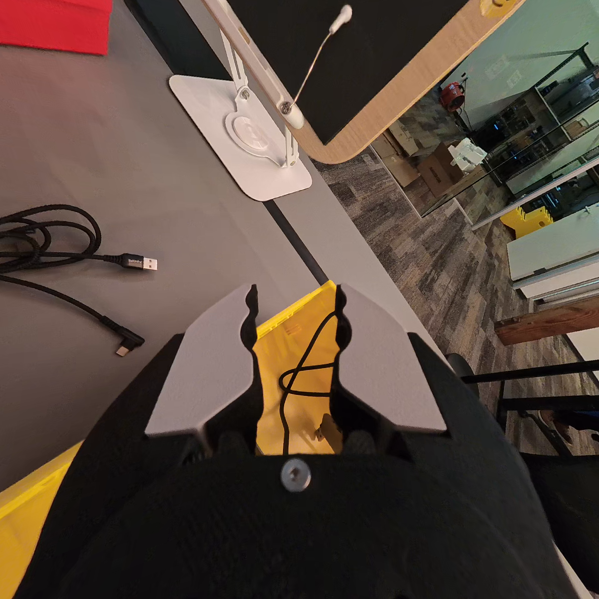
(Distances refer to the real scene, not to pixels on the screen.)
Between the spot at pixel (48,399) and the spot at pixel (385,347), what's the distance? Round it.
10 inches
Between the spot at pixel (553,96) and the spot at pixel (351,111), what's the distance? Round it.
274 inches
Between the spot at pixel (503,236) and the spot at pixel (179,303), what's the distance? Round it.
203 inches
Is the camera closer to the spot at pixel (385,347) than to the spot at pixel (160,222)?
Yes
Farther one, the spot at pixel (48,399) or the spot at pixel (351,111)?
The spot at pixel (351,111)
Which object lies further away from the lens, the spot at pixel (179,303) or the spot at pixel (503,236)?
The spot at pixel (503,236)
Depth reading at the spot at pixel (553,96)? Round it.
174 inches
